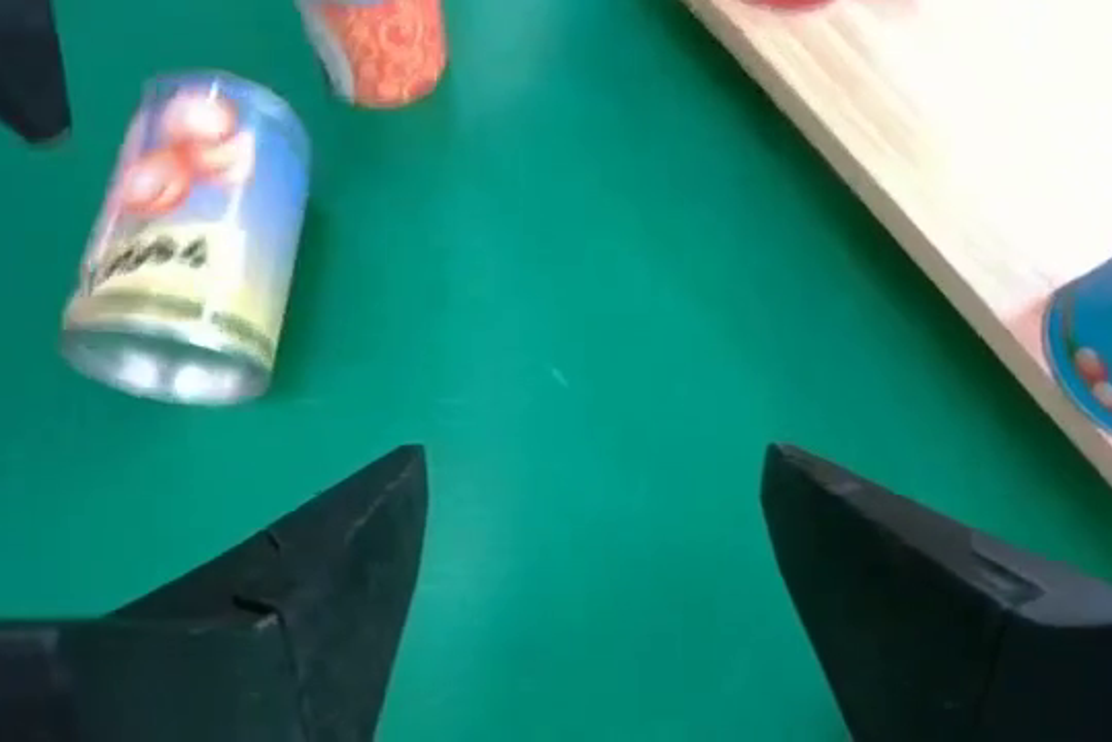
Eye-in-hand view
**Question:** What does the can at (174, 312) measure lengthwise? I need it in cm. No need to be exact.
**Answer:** Maybe 12 centimeters.

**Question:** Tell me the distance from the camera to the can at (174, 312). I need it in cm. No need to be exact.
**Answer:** Somewhere near 21 centimeters.

